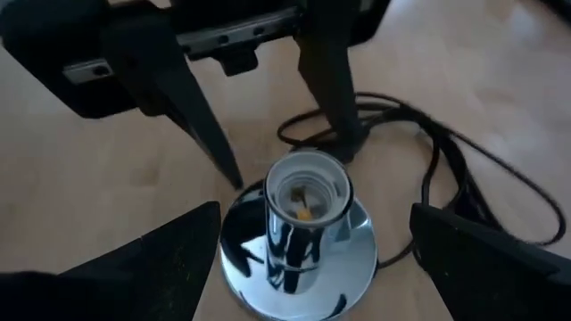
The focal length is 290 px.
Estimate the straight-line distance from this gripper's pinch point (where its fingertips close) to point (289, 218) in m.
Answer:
0.020

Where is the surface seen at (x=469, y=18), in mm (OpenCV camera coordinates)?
(266, -208, 415)

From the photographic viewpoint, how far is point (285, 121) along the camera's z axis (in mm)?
263

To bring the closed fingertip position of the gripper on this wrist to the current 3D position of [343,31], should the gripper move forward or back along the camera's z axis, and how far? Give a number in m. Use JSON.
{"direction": "forward", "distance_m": 0.030}

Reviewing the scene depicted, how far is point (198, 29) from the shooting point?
137 millimetres

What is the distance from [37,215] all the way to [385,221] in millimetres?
247

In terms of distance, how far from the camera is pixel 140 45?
11.8 centimetres

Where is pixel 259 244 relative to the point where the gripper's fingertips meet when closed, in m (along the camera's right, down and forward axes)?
(-0.027, 0.033, 0.071)

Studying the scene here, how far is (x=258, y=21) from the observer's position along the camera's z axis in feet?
0.489

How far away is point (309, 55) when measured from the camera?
0.163 metres

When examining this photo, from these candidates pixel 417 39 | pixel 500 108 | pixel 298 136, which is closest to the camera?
pixel 298 136

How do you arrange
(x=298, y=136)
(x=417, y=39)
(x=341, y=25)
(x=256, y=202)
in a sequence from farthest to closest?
1. (x=417, y=39)
2. (x=298, y=136)
3. (x=256, y=202)
4. (x=341, y=25)

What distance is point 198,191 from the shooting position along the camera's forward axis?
218 mm

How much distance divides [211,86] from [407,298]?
0.248 metres

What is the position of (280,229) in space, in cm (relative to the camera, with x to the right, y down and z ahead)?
(-0.3, 3.1, 13.1)

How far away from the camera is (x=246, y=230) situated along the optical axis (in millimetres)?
186

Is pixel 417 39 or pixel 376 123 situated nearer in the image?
pixel 376 123

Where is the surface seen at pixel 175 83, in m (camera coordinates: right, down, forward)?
(-0.049, -0.035, 0.127)

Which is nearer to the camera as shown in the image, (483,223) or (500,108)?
(483,223)

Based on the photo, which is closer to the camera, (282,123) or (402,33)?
(282,123)

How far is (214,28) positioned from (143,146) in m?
0.140

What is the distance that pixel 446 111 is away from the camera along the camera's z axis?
288mm

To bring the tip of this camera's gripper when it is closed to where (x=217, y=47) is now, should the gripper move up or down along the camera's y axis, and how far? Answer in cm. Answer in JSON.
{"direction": "up", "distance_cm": 7.7}

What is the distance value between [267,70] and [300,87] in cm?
4.4

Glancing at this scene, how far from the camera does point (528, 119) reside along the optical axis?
0.947 ft

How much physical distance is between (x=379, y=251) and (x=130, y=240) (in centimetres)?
16.9

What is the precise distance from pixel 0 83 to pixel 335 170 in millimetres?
341
